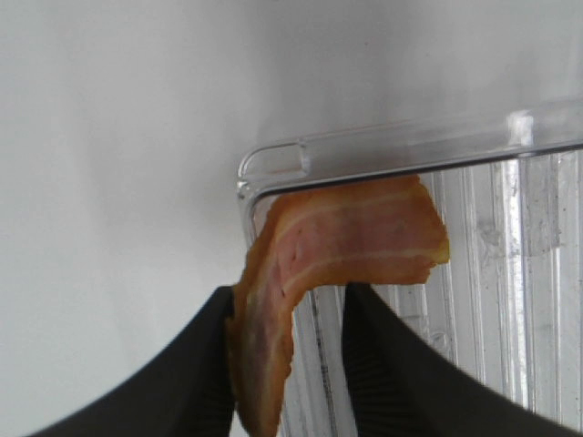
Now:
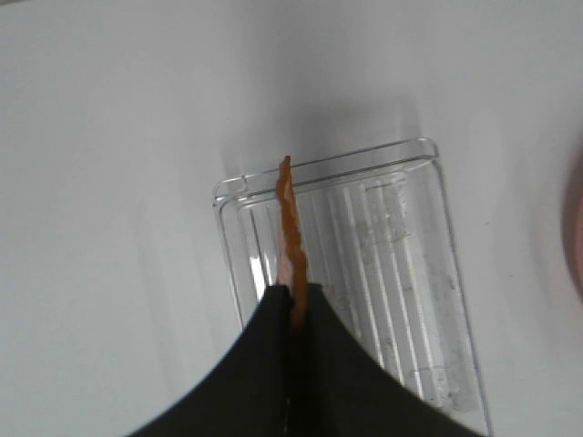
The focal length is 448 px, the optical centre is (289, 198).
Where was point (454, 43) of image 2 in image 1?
out of view
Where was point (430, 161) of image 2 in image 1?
out of view
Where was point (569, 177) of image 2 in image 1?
out of view
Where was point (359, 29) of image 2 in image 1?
out of view
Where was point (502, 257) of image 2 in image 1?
out of view
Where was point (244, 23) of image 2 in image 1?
out of view
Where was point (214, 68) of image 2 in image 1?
out of view
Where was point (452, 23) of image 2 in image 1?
out of view
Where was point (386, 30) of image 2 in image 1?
out of view
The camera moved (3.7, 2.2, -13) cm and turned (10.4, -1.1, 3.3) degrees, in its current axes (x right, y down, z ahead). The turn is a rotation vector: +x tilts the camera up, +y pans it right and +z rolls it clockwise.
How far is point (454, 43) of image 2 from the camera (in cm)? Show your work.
Same point in image 1: out of view, so can't triangulate
Estimated depth ≈ 30.6 cm
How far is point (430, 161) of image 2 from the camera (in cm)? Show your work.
Same point in image 1: out of view, so can't triangulate
Estimated depth ≈ 31.1 cm
